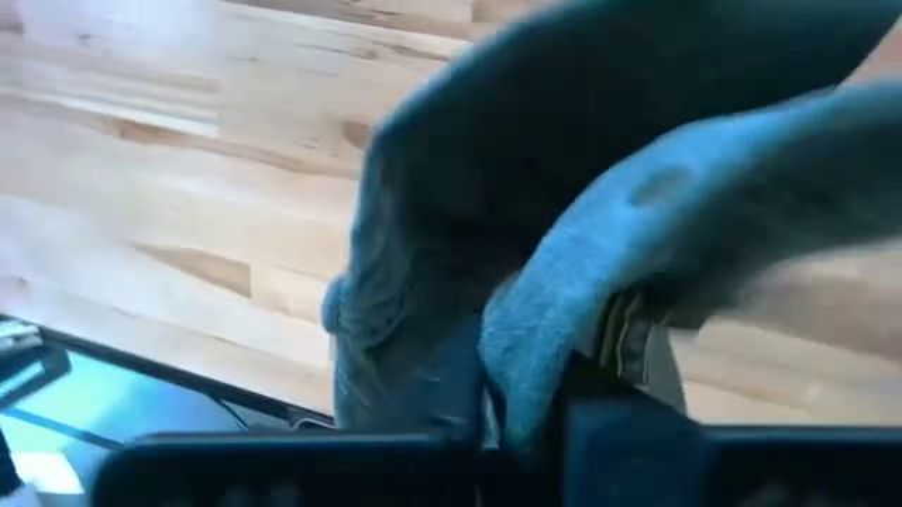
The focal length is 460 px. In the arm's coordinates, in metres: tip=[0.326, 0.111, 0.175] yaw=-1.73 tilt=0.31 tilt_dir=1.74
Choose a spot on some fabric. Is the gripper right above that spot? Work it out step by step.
Fabric: pixel (609, 71)
Where the gripper would land: (566, 156)
Error right in the image ≈ 0.017 m
Error up in the image ≈ 0.057 m
Image right, in the arm's axes = (cos(yaw), sin(yaw)) = (cos(-1.73), sin(-1.73)) = (-0.159, -0.987)
Image up, in the arm's axes = (-sin(yaw), cos(yaw)) = (0.987, -0.159)
Move = error right × image right + error up × image up = 0.017 × (-0.159, -0.987) + 0.057 × (0.987, -0.159) = (0.054, -0.026) m
Goal = tip + move = (0.326, 0.111) + (0.054, -0.026) = (0.380, 0.085) m
Distance to move = √(0.054² + (-0.026)²) = 0.060 m
Lined up (within 0.02 m)? 0.060 ≥ 0.02, so no
